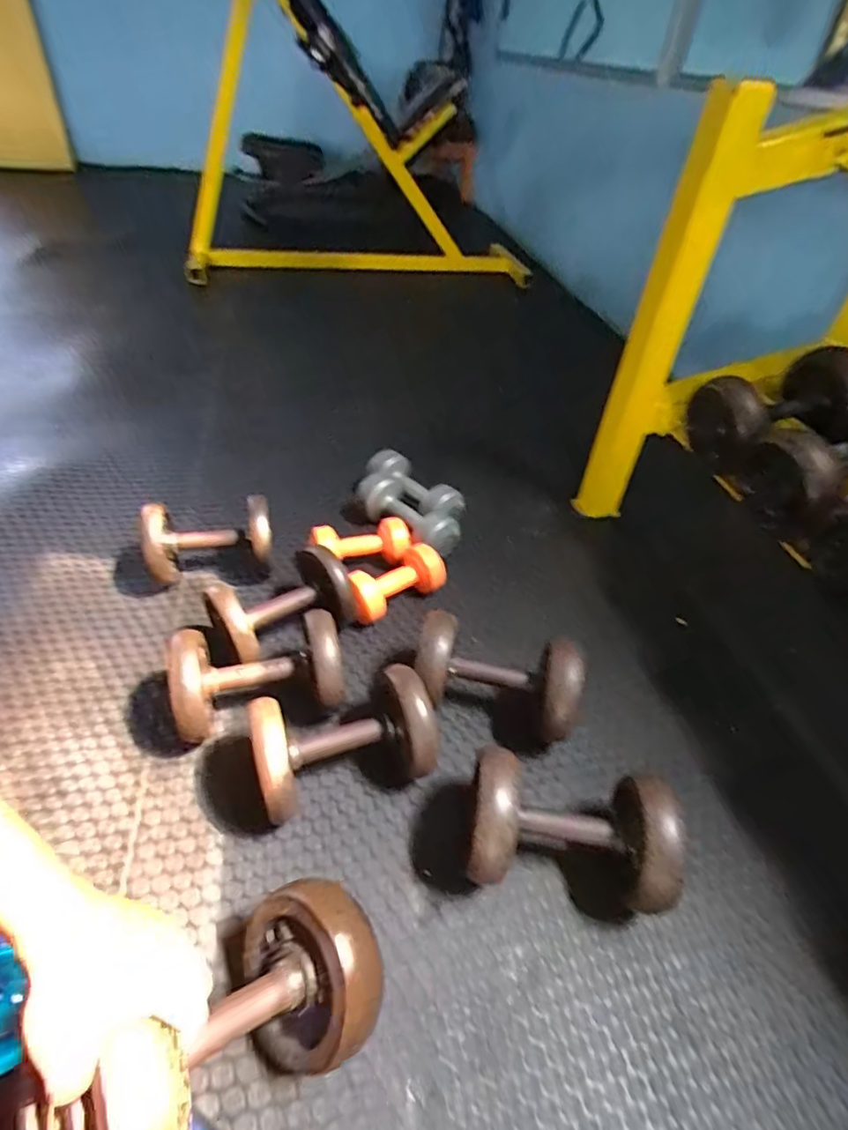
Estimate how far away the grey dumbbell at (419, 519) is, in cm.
104.2
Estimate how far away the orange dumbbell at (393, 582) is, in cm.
92.9
